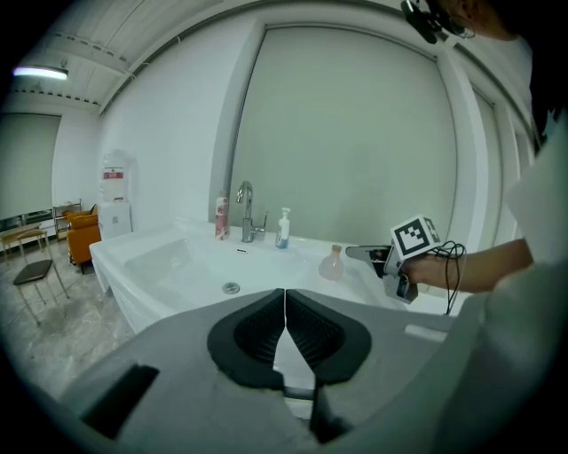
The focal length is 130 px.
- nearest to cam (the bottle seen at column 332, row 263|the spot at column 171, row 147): the bottle seen at column 332, row 263
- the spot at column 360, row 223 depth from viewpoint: 71.8 cm
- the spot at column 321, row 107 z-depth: 64.1 cm
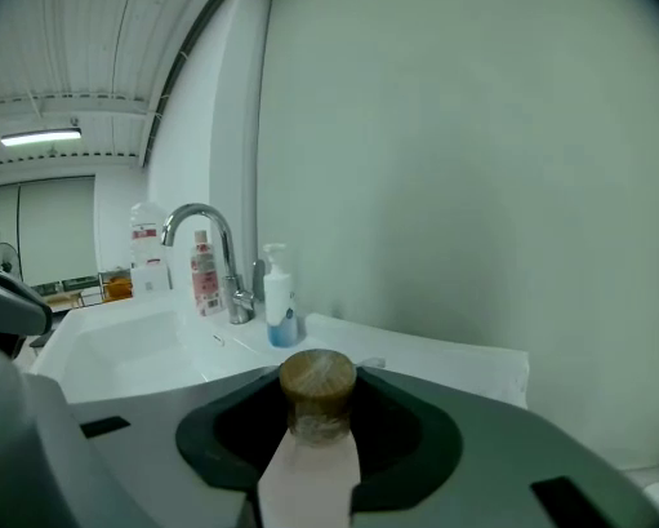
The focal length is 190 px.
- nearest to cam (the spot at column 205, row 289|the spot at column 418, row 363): the spot at column 418, row 363
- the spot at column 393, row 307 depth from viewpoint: 42.2 cm
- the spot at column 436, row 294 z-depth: 36.7 cm
